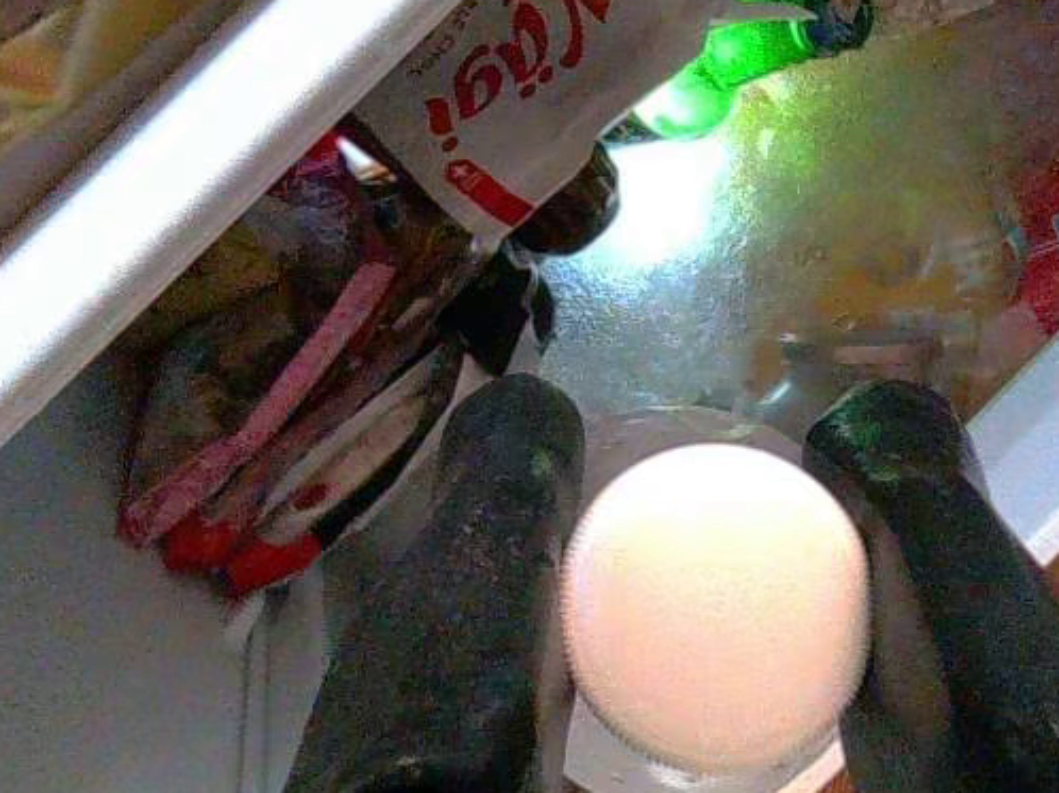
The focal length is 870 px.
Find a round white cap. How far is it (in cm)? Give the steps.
Location: (715, 600)
Endpoints: (716, 445), (716, 774)
Apparent size = 774 − 445 = 329 px
True size ≈ 2.8 cm
Distance = focal length × true size / apparent size = 870 × 2.8 / 329 = 7.4 cm
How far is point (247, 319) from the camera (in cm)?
35.0
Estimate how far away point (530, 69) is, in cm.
29.8
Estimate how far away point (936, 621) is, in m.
0.065
